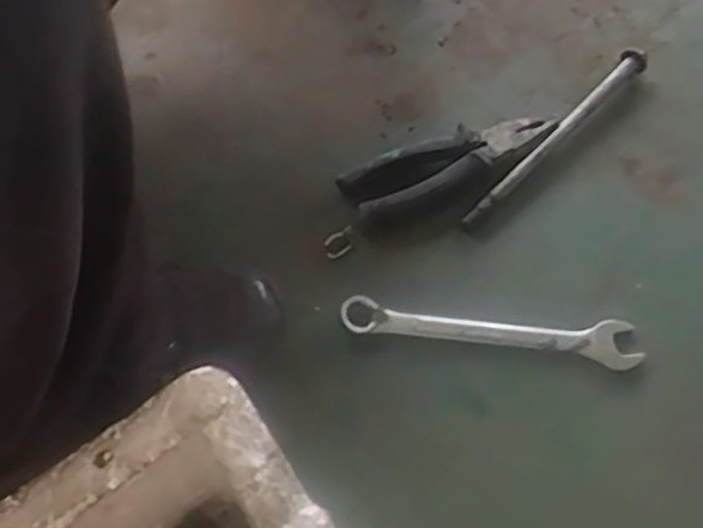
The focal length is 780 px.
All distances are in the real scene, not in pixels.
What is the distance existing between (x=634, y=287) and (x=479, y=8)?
27.9 centimetres

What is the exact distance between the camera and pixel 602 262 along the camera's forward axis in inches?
22.23

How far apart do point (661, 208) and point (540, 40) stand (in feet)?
0.58

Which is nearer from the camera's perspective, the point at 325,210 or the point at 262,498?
the point at 262,498

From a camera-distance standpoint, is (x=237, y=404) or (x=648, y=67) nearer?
(x=237, y=404)

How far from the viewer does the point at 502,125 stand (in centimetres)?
59.8

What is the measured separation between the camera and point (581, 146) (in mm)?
600

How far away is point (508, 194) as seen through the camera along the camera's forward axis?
0.57 m

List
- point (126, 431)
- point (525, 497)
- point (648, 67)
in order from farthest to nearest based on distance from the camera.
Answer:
1. point (648, 67)
2. point (525, 497)
3. point (126, 431)

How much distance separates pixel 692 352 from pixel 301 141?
316mm

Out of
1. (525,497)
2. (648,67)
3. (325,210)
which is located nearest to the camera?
(525,497)

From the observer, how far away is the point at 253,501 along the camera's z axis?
35.7 centimetres

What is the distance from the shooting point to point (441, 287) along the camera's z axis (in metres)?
0.55

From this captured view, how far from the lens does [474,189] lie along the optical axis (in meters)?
0.57

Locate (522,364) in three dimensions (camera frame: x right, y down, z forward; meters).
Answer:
(0.114, 0.067, 0.523)

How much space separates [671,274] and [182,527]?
371 mm

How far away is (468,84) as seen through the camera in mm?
631

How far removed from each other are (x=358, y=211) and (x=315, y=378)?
0.13m

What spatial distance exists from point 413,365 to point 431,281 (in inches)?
2.54

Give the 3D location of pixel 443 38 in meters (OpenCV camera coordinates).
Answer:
(0.079, -0.193, 0.658)

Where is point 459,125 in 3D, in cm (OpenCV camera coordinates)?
(8.3, -10.7, 59.6)

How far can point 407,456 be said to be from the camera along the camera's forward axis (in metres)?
0.50

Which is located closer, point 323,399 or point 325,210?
point 323,399
